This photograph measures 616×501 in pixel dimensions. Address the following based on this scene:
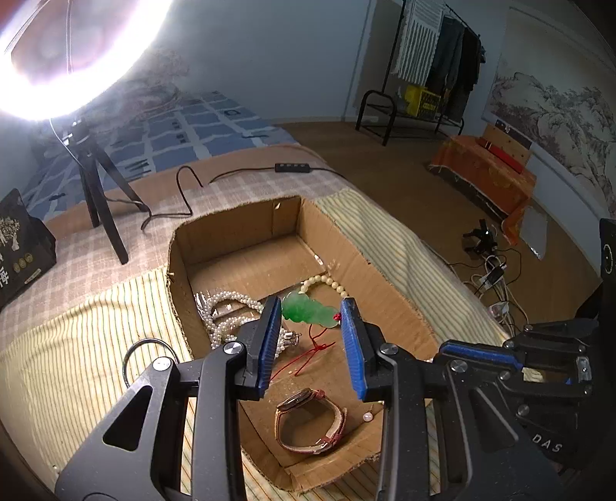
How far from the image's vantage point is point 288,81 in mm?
1442

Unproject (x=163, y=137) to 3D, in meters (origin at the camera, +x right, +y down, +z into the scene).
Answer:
(-0.455, -0.331, 0.587)

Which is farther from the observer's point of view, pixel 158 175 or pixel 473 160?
pixel 473 160

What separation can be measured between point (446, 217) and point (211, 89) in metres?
1.577

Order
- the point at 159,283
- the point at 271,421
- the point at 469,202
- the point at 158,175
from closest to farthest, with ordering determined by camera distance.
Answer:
the point at 271,421 < the point at 159,283 < the point at 158,175 < the point at 469,202

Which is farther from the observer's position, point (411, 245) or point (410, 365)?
point (411, 245)

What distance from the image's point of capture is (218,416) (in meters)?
0.048

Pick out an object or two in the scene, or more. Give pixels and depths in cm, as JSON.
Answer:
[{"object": "leather-strapped wristwatch", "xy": [310, 421], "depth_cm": 16.3}, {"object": "glossy carved green pendant", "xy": [307, 310], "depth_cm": 12.0}, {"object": "open corrugated cardboard box", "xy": [234, 227], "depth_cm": 26.7}]

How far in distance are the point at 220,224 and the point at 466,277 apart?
89.8 cm

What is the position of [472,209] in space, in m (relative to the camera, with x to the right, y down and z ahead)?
(0.992, -0.209, 1.187)

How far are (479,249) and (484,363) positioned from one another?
3.305 ft

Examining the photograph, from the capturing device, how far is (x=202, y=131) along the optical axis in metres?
0.621

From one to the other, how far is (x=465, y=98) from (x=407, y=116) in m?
0.852

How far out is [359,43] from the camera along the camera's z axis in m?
1.406

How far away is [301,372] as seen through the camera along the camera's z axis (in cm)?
19.7

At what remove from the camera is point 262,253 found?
288 mm

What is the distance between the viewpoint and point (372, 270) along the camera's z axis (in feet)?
0.741

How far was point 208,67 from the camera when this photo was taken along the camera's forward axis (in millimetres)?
1069
